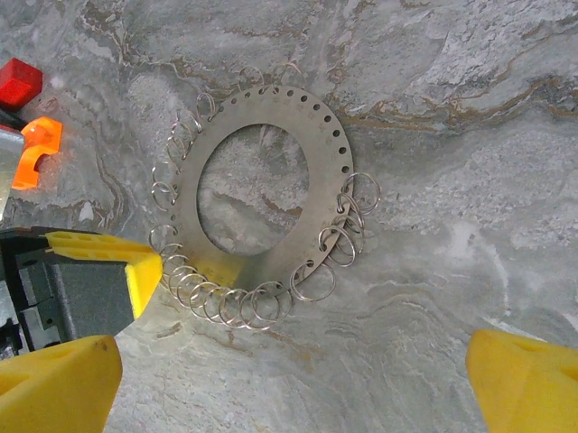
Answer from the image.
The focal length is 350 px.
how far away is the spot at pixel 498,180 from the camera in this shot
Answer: roughly 16.0 cm
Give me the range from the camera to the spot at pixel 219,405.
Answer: roughly 21.0 cm
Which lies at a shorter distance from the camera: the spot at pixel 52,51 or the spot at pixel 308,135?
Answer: the spot at pixel 308,135
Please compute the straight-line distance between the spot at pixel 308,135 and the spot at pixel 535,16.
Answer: roughly 12.4 cm
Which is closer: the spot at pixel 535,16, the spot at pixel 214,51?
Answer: the spot at pixel 535,16
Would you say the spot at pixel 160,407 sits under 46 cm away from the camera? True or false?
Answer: true
